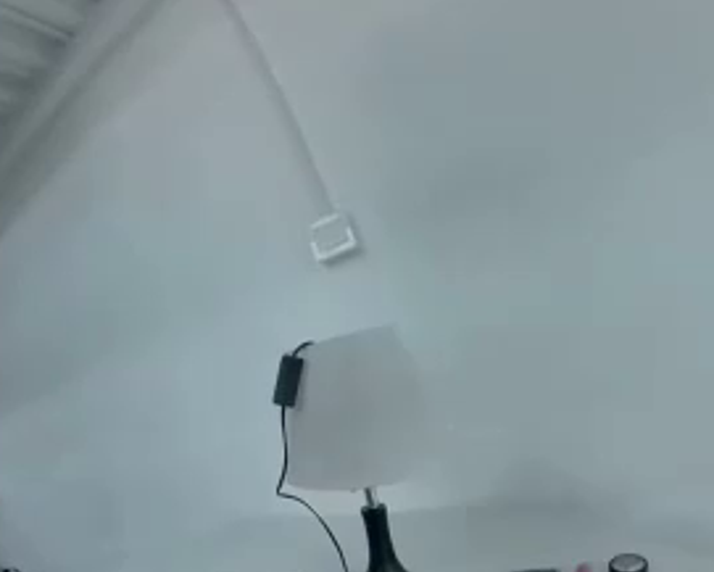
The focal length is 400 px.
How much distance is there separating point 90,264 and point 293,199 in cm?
70.9

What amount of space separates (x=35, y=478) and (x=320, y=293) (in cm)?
145.3

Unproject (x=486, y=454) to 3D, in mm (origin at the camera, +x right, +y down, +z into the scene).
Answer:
(256, 293, 744)

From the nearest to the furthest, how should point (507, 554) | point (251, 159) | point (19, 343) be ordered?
point (507, 554), point (251, 159), point (19, 343)

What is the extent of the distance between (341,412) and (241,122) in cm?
79.1

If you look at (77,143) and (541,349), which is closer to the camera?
(541,349)

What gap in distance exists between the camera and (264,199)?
3.040ft

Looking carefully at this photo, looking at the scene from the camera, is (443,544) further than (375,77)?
No

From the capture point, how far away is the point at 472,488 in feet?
2.431

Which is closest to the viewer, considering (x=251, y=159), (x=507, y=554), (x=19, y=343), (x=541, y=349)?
(x=507, y=554)

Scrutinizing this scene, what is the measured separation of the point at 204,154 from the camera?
98.8cm

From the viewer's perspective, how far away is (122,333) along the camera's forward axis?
1.028m

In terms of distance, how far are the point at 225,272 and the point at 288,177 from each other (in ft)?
0.858

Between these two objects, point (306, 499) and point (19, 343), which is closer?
point (306, 499)

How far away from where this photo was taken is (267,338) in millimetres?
893

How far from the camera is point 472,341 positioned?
0.780 metres

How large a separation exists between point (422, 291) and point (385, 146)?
29.5 centimetres

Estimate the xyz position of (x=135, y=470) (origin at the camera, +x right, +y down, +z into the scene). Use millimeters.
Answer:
(-635, 545, 973)

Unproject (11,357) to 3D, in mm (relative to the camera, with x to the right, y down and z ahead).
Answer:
(-1408, 224, 1224)

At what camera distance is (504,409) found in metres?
0.748

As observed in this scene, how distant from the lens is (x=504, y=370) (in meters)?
0.759

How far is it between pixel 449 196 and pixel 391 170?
0.123m

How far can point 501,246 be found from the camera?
2.571ft
